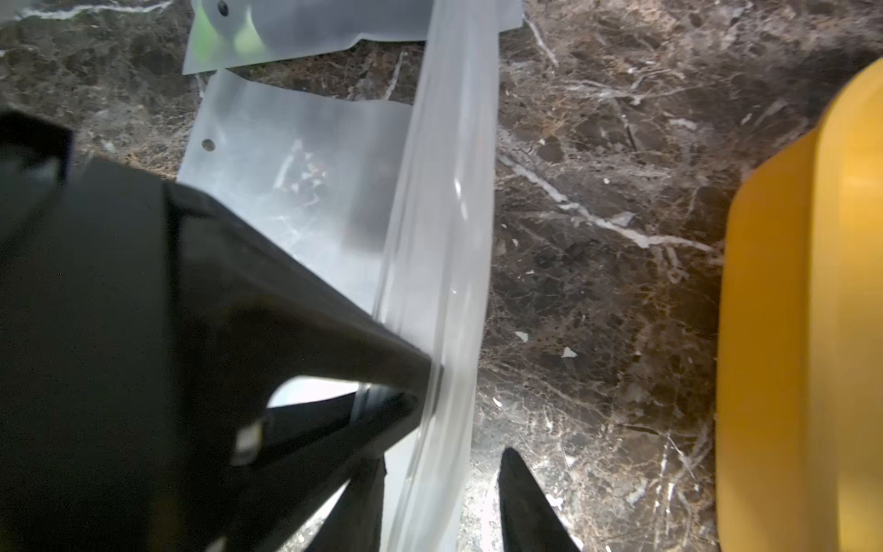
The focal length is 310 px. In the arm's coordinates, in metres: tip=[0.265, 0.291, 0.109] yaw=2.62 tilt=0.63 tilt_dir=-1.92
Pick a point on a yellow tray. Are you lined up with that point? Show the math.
Yellow tray: at (801, 292)
Spot straight below the gripper: (457, 400)
Gap right in the image ≈ 0.137 m
Gap up in the image ≈ 0.052 m
Image right, in the arm's axes = (cos(yaw), sin(yaw)) = (cos(2.62), sin(2.62)) = (-0.867, 0.498)
Image up, in the arm's axes = (-sin(yaw), cos(yaw)) = (-0.498, -0.867)
Move = gap right × image right + gap up × image up = 0.137 × (-0.867, 0.498) + 0.052 × (-0.498, -0.867) = (-0.145, 0.023) m
New position = tip + move = (0.265, 0.291) + (-0.145, 0.023) = (0.120, 0.314) m
Distance to move = √((-0.145)² + 0.023²) = 0.147 m
Lined up (within 0.02 m)? 0.147 ≥ 0.02, so no
